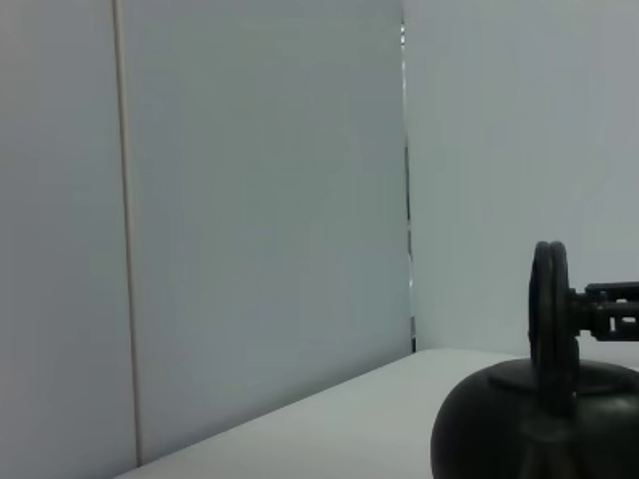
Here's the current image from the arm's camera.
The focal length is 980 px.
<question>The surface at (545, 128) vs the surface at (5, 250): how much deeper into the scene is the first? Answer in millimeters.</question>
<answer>about 331 mm</answer>
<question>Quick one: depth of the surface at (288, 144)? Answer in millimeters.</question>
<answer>about 806 mm</answer>
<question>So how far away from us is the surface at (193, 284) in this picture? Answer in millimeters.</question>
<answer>about 712 mm</answer>
